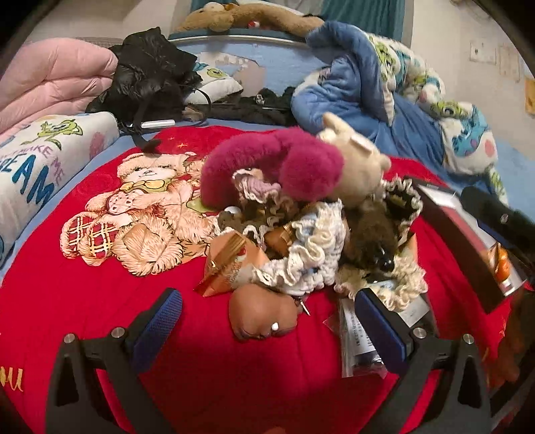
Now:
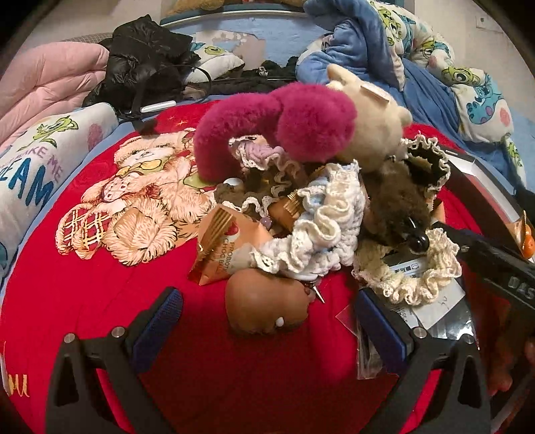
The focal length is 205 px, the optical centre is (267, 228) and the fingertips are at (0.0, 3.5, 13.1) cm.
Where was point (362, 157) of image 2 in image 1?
[346, 196]
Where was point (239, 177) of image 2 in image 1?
[237, 206]
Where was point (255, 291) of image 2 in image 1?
[256, 300]
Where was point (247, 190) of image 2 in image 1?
[245, 218]
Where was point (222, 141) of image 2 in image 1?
[229, 174]
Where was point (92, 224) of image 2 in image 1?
[98, 233]
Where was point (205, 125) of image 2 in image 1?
[216, 158]
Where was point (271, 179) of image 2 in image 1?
[266, 210]
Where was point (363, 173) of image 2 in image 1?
[346, 209]
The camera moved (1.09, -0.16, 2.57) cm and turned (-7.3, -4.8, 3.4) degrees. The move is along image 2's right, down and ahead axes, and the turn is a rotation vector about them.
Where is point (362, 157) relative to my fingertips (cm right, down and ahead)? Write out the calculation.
Same point in image 1: (346, 196)
Lens distortion: too large to triangulate
Depth by eye ≈ 11.6 cm
Right of the camera ≈ 6.1 cm
Down from the camera ≈ -4.6 cm
Offset = (right, down, depth) - fingertips = (6.1, -4.6, 11.6) - (0.0, 3.5, 13.1) = (6.1, -8.1, -1.5) cm
Would closing now pinch that exact spot? no
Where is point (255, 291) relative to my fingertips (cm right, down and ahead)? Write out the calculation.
Same point in image 1: (256, 300)
Lens distortion: small
Corrected for the turn = (256, 300) rotated by (7.3, 4.8, -3.4) degrees = (277, 272)
Disparity in x = 277 - 255 = 22 px
Pixels from centre = 277 - 267 = 10 px
Depth = (focal length × move right - pixels from centre × move ahead) / disparity = (205 × 1.09 - 10 × 2.57) / 22 = (223.45 - 25.7) / 22 = 197.75 / 22 = 9.0 cm
Right of the camera = (x - centre x) × depth / focal length = (255 - 267) × 9.0 / 205 = -0.5 cm
Down from the camera = (y - centre y) × depth / focal length = (291 - 228) × 9.0 / 205 = 2.8 cm
Offset = (right, down, depth) - fingertips = (-0.5, 2.8, 9.0) - (0.0, 3.5, 13.1) = (-0.5, -0.7, -4.1) cm
Would closing now pinch that exact spot? maybe
